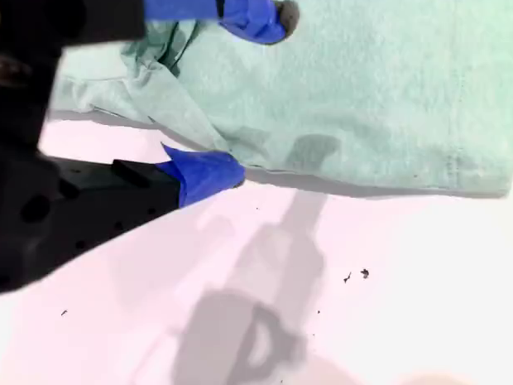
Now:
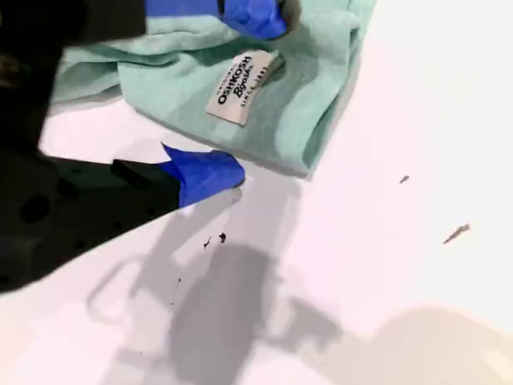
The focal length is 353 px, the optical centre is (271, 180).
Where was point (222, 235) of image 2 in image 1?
[364, 271]
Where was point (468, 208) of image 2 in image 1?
out of view
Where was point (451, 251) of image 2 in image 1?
out of view
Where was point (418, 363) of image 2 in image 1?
out of view
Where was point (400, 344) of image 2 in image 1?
out of view
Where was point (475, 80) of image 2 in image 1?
out of view
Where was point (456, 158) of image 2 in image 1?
out of view
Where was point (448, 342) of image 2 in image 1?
out of view
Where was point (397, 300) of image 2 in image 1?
out of view
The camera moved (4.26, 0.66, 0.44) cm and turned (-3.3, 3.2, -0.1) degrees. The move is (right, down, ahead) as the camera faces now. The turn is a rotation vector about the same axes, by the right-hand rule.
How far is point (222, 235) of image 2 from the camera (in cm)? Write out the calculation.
Match in image 1: (364, 271)
Lens distortion: too large to triangulate
Depth by eye ≈ 12.4 cm
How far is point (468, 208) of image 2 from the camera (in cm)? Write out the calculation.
Match in image 1: out of view, so can't triangulate
Depth by eye ≈ 9.3 cm
